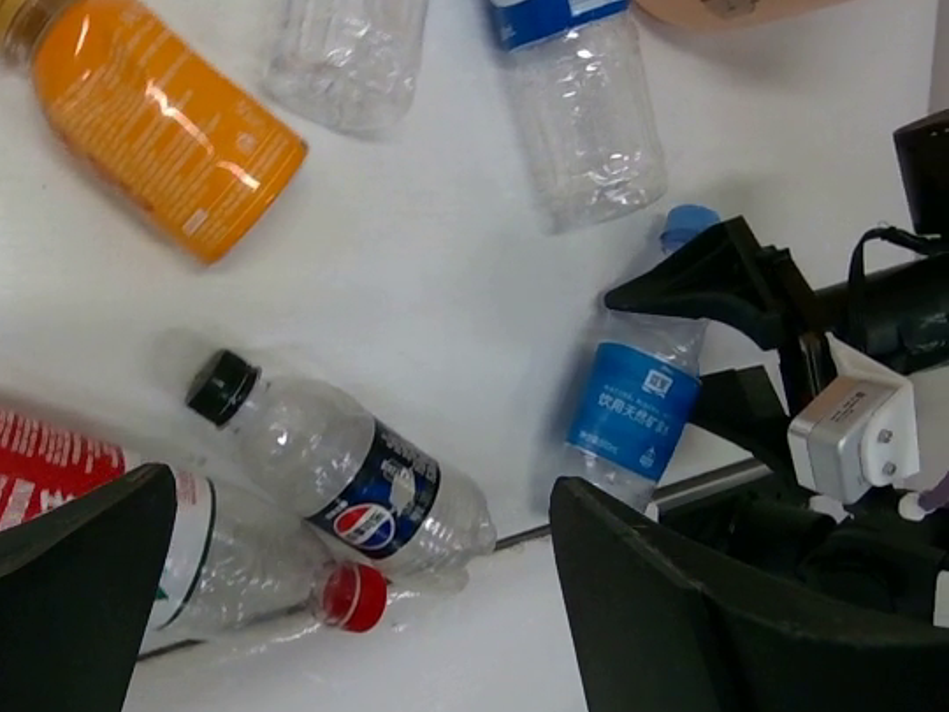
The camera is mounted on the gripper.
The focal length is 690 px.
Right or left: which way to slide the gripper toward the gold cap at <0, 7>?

left

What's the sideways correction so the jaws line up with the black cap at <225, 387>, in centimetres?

6.0 cm to the left

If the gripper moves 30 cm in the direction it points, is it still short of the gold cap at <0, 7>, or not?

no

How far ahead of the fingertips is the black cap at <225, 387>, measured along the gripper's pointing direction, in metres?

about 0.101 m

